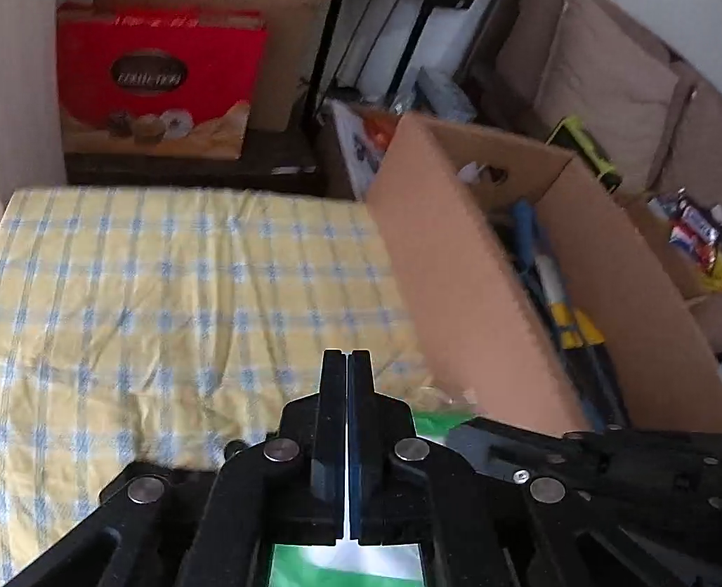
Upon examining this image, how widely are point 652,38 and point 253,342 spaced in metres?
1.42

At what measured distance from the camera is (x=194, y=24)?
46.9 centimetres

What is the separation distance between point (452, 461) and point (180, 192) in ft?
1.18

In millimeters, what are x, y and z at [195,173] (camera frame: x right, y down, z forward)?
(-267, -190, 646)

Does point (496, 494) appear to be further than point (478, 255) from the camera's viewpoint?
No

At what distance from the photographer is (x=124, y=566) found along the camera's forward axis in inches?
1.92

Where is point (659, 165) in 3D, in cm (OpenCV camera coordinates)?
(102.5, -40.7, 117.6)

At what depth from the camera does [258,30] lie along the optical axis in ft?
1.66

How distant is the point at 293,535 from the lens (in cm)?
7.0

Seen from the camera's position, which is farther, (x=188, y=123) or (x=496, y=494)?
(x=188, y=123)

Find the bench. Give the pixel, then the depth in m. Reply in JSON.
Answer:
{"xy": [150, 292], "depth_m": 0.301}

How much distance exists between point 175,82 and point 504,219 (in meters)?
0.49

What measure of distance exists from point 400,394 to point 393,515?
25.6 centimetres

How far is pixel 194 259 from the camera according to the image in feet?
1.08

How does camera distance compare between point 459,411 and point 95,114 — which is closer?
point 459,411

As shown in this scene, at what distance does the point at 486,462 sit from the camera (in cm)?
15.2

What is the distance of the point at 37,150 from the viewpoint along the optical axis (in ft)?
1.30

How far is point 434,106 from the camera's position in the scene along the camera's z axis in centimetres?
102.0
